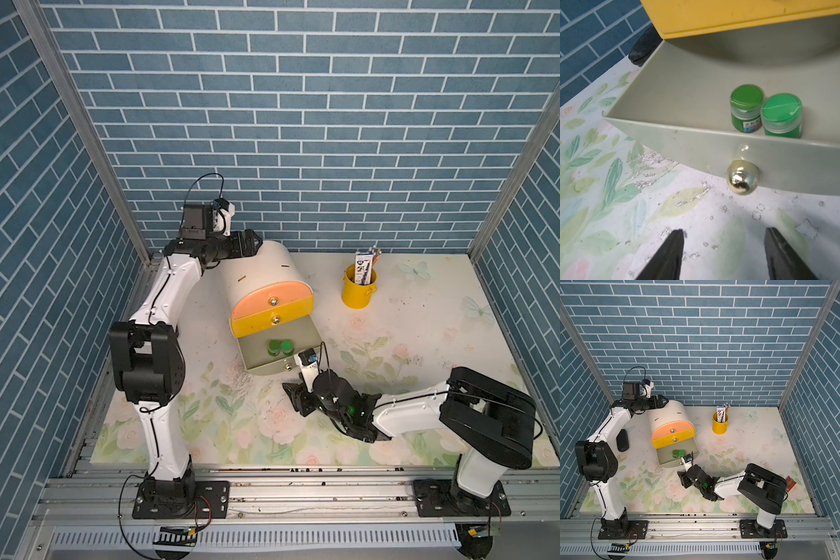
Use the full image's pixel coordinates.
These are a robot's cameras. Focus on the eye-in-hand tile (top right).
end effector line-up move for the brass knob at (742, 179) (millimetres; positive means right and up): [14, 24]
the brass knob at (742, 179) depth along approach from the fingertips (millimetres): 19
